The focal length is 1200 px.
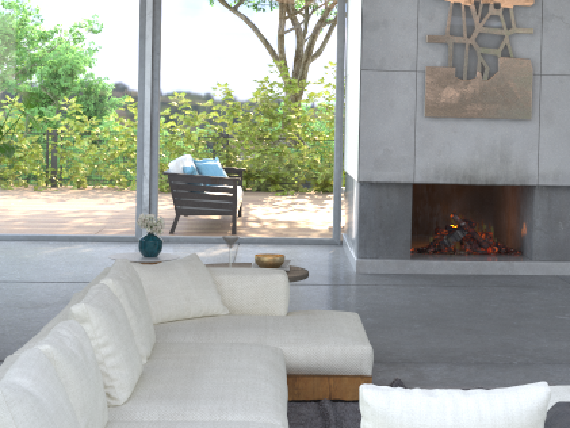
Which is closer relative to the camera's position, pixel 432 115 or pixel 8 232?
pixel 432 115

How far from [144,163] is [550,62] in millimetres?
4299

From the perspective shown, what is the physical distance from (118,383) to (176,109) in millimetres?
7977

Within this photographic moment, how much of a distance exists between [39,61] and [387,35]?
3.92 m

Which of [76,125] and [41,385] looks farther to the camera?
[76,125]

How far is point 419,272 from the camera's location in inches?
400

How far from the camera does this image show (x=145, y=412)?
4.32 meters

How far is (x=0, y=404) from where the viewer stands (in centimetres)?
311

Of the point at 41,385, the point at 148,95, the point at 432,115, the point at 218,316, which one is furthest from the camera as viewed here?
the point at 148,95

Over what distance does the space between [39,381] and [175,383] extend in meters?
1.34

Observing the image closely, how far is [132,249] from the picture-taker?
11.6 m

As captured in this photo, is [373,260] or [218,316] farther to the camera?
[373,260]

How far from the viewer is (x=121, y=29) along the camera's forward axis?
476 inches

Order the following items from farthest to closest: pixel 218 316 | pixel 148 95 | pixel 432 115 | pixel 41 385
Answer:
pixel 148 95 → pixel 432 115 → pixel 218 316 → pixel 41 385

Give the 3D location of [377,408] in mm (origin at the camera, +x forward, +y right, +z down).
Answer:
(3067, 235, 491)

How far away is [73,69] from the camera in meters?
12.1

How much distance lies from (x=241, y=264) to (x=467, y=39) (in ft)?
12.2

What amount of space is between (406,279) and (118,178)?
12.2 ft

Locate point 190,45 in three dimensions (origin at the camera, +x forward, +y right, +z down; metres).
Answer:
(12.11, -0.95, -1.70)

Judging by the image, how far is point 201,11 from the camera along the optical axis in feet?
39.6

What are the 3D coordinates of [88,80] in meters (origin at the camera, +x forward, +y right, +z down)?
(12.14, -1.95, -1.34)

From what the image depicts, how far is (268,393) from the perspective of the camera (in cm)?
461

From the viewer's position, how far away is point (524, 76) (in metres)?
9.99
